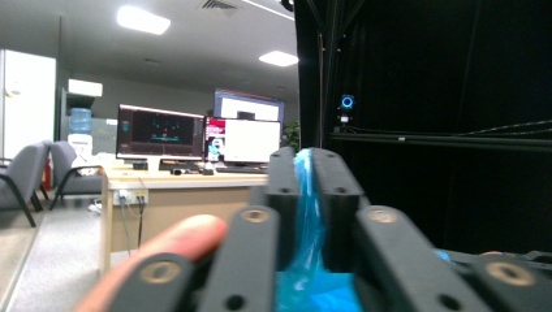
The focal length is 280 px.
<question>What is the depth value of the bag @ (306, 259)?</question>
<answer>Around 9 cm.</answer>
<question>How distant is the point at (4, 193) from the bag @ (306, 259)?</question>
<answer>Around 340 cm.</answer>
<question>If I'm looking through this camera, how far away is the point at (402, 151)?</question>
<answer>Around 139 cm.</answer>
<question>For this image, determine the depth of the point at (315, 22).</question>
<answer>Around 164 cm.</answer>
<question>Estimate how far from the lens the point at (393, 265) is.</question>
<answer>Around 6 cm.</answer>
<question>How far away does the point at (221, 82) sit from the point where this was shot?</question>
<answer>Around 535 cm.</answer>
